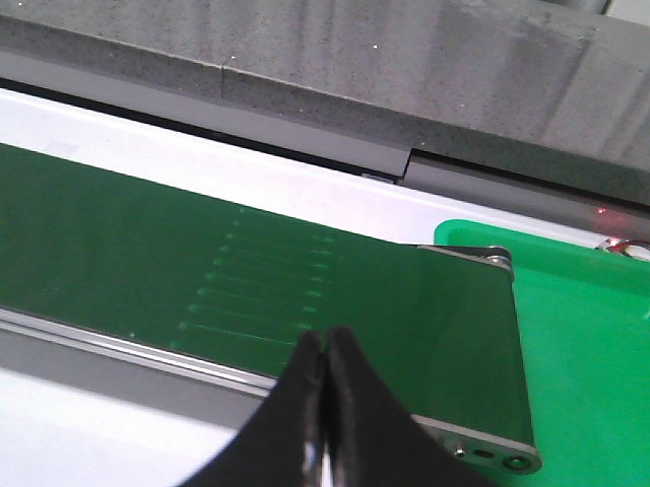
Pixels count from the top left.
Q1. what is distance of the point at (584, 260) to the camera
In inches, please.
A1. It's 19.5 in away.

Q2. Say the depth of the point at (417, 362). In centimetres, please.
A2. Somewhere near 31.9 cm.

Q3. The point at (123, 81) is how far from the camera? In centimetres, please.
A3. 56.1 cm from the camera.

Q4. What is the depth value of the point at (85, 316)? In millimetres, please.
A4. It's roughly 305 mm from the lens.

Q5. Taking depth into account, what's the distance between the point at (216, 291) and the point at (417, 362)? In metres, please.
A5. Around 0.140 m, point to point.

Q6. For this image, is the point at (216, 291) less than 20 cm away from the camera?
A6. No

